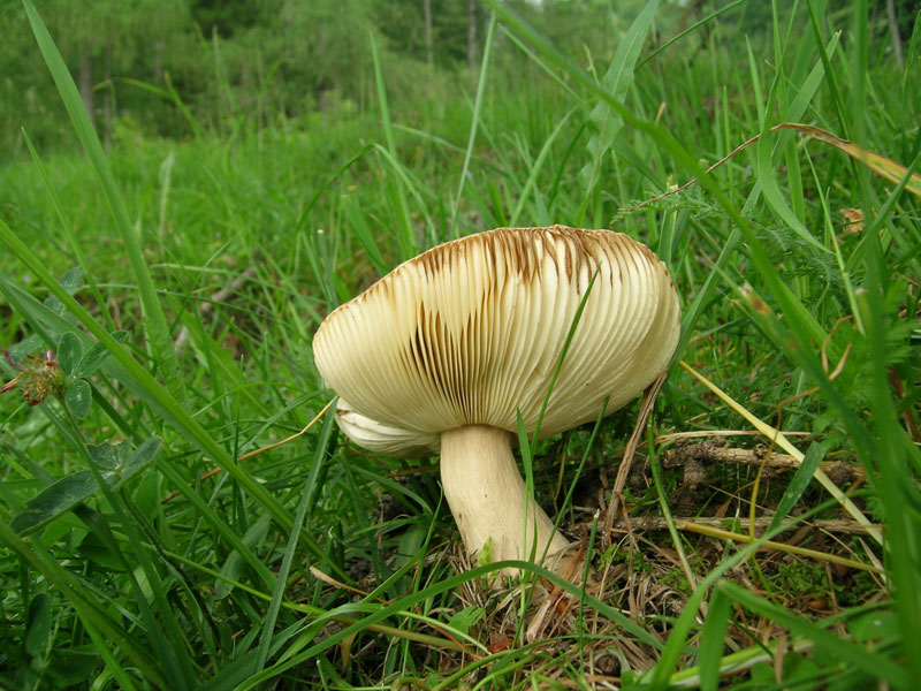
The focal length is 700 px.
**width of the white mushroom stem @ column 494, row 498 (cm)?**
Roughly 2.2 centimeters

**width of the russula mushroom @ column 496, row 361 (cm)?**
Roughly 8.8 centimeters

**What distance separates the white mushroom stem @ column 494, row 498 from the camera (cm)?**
Roughly 19.5 centimeters

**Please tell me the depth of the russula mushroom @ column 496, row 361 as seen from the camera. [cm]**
Roughly 17.8 centimeters

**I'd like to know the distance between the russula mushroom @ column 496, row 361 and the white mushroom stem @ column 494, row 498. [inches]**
Roughly 1.7 inches

